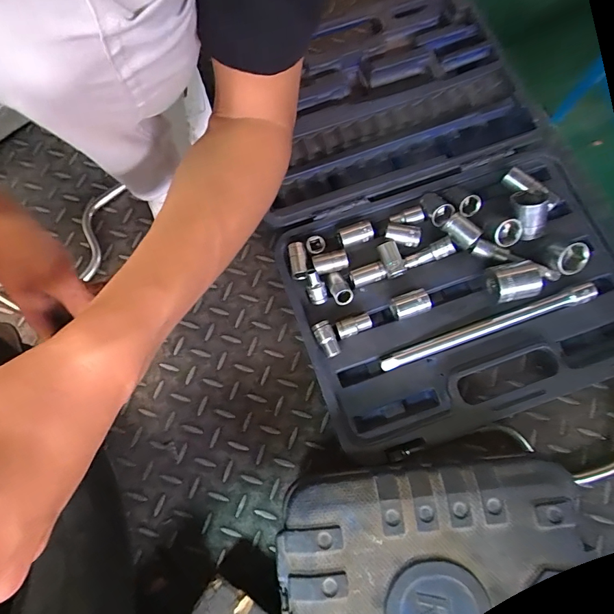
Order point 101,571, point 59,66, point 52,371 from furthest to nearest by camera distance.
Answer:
point 101,571, point 52,371, point 59,66

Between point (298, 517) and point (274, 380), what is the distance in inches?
6.03

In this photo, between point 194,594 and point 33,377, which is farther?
point 194,594

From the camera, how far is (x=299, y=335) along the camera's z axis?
0.465m

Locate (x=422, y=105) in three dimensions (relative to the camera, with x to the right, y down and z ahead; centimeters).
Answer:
(15.3, -26.7, 51.7)

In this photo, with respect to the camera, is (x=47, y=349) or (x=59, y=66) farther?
(x=47, y=349)

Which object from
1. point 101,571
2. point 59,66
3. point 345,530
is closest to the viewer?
point 59,66

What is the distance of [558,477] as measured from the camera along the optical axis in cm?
34.9

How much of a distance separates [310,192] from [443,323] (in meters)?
0.222

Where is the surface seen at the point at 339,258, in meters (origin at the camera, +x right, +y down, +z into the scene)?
(0.037, -0.055, 0.438)

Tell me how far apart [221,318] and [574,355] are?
1.300ft

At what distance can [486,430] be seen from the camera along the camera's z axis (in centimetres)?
42.7

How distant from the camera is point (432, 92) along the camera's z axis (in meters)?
0.525

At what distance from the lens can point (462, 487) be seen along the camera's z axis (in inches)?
13.60

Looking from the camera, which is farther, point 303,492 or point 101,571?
point 303,492

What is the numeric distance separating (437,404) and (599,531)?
0.207 meters

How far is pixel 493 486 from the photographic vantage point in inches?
13.55

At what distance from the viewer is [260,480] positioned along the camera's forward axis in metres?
0.424

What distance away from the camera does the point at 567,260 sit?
0.421 m

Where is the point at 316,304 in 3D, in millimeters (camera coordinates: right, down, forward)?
(11, -3, 448)

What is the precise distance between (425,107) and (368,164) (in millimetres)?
119

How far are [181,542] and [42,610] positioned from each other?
20.4cm

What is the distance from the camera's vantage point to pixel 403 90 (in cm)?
51.2
